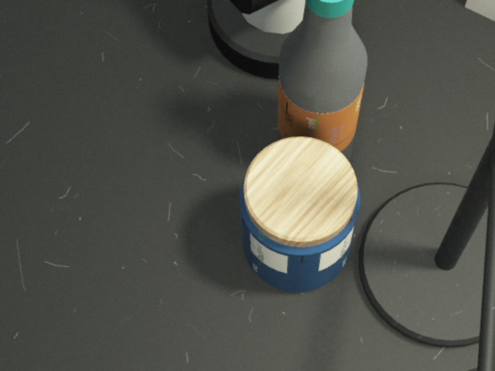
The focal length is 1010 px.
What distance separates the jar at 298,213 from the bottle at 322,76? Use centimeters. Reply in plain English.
About 9.2 cm, straight-line.
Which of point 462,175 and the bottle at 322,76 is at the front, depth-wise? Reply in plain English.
The bottle at 322,76 is nearer.
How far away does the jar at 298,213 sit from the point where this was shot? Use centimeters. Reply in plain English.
About 66.7 cm from the camera.
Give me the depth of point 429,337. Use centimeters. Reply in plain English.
It's about 73.5 cm away.
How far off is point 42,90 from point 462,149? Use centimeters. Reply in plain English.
Estimated: 34.7 cm.
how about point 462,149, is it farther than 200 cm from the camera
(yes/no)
No.
